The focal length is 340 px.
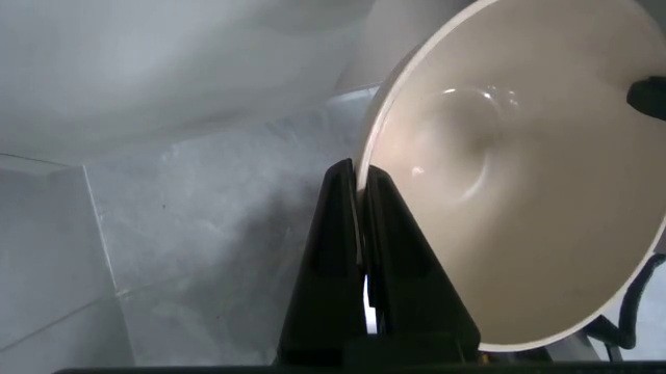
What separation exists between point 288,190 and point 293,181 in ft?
0.068

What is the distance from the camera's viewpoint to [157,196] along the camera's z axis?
61.3 centimetres

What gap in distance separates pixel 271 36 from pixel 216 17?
0.056m

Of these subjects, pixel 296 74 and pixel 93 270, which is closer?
pixel 296 74

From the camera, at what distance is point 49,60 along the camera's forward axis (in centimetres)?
22.1

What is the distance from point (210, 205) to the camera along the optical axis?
24.90 inches

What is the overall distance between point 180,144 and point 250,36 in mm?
412

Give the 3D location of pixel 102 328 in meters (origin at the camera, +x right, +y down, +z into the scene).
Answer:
(-0.363, 0.220, 0.543)

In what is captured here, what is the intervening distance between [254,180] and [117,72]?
39.6cm

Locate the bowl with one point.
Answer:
(510,177)

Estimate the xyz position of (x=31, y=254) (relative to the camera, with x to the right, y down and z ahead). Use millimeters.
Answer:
(-386, 81, 440)

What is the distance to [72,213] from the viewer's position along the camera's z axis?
539 mm

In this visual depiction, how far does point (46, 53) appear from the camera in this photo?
0.700 ft

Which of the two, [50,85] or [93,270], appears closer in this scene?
[50,85]

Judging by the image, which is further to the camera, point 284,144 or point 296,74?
point 284,144

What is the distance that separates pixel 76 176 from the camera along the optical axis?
0.572 meters

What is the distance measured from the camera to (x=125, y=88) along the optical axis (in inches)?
11.39

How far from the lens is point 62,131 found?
33.5cm
